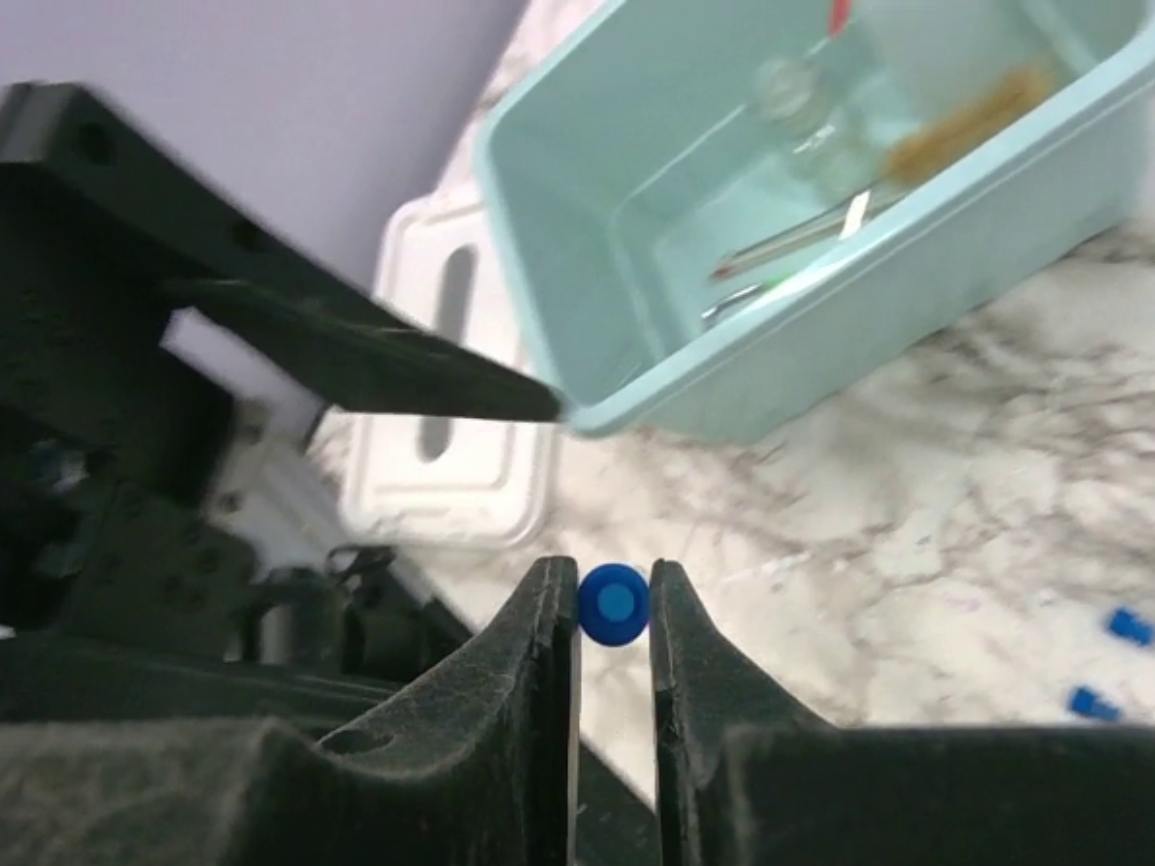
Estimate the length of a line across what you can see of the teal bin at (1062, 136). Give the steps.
True size ≈ 30.8 cm
Opposite edges: (487, 220), (1119, 220)
Apparent size = 1119 − 487 = 632 px
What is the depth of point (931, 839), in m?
0.03
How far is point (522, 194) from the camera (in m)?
0.46
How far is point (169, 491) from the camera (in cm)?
20.3
